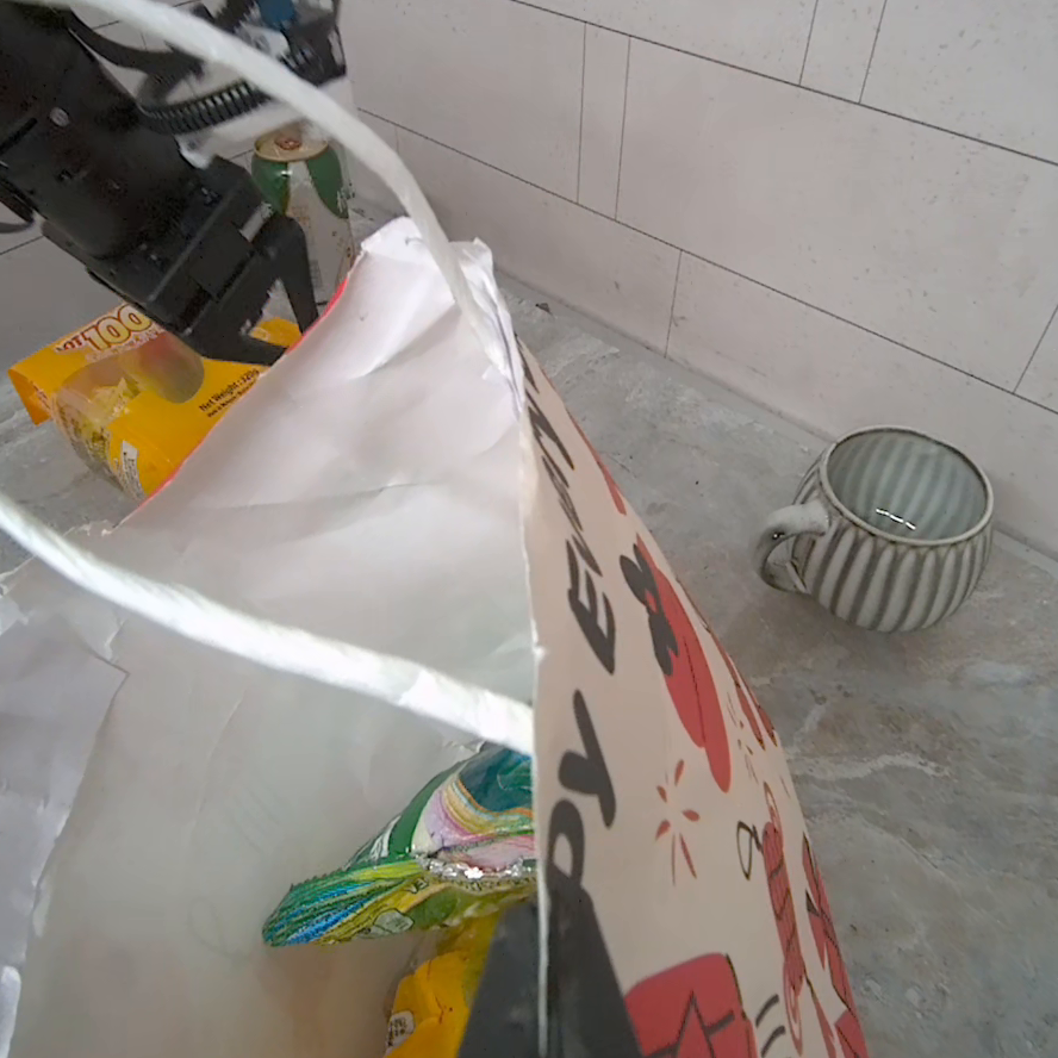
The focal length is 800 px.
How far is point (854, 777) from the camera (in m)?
0.397
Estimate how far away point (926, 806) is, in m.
0.387
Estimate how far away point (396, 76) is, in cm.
68.9
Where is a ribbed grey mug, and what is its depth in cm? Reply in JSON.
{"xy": [883, 533], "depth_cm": 39.7}
